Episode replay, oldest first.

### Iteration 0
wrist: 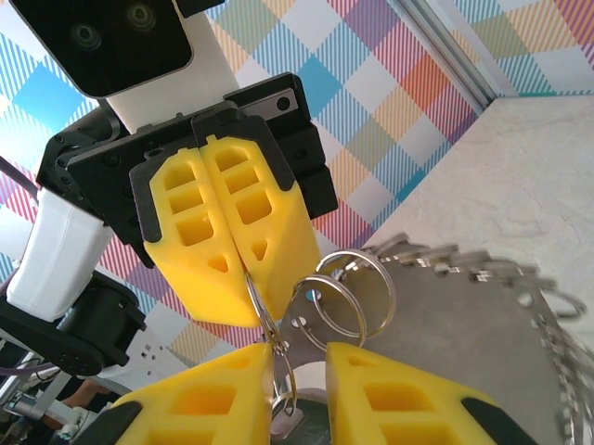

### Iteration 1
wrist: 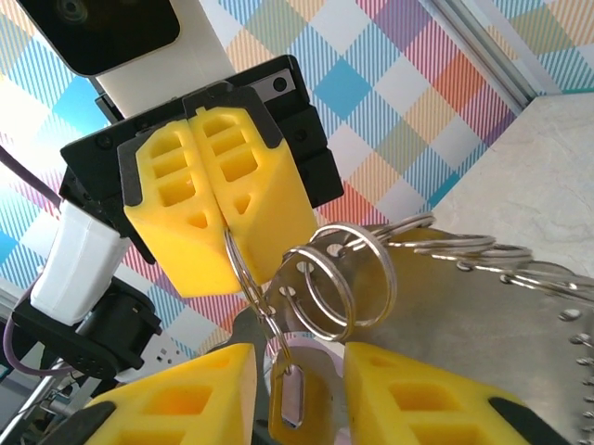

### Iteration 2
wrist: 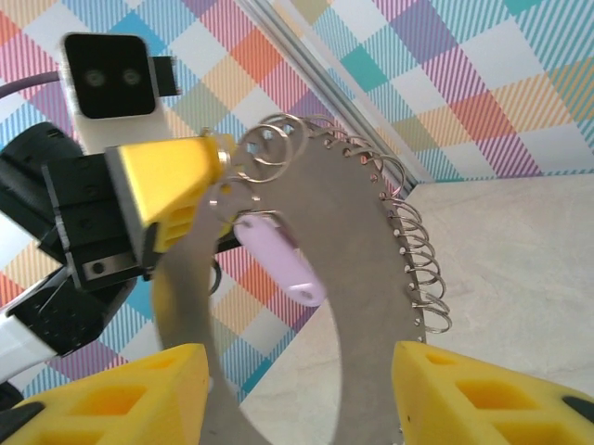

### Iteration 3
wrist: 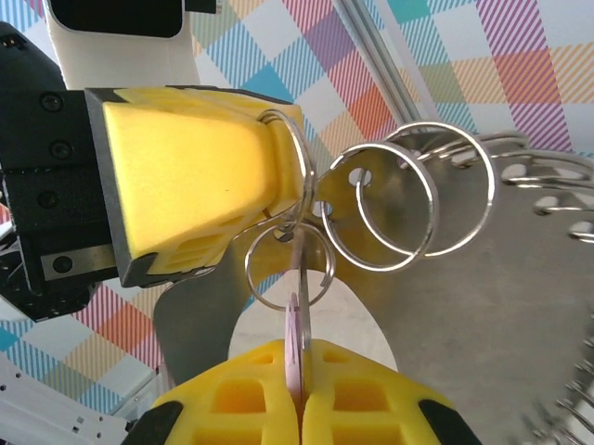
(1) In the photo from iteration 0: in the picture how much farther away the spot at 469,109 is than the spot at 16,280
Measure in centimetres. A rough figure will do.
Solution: about 48 centimeters
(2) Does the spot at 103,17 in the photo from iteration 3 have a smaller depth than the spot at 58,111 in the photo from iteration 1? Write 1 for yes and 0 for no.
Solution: 1
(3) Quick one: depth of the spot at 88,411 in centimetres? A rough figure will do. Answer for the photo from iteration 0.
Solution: about 129 centimeters
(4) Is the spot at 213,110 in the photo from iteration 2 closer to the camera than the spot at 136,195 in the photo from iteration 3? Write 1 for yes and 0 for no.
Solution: 0
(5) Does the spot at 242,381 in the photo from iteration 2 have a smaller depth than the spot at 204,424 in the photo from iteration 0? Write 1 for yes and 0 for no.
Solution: 0
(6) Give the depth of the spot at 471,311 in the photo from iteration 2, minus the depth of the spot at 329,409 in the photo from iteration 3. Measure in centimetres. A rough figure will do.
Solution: 44 centimeters
